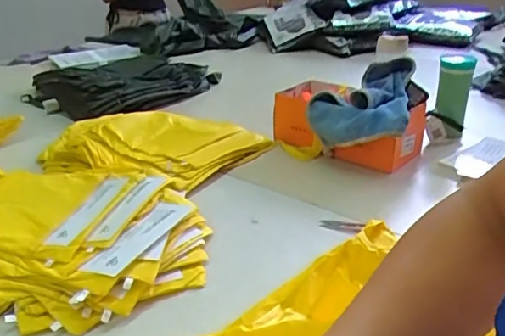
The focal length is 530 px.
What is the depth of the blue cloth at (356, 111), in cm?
129.3
